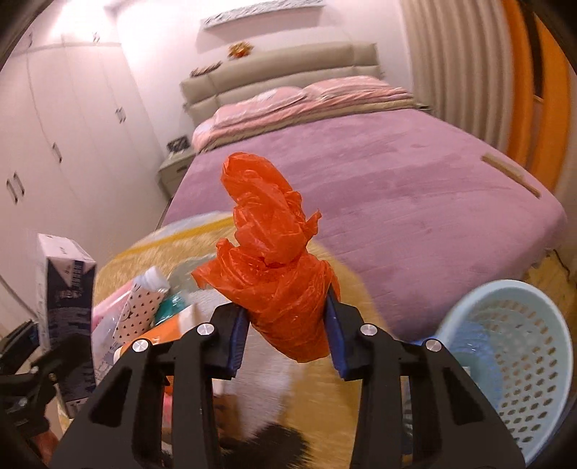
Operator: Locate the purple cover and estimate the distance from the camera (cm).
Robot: (x=397, y=188), 65.6 cm
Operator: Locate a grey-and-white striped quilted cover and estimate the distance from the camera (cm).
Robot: No grey-and-white striped quilted cover in view
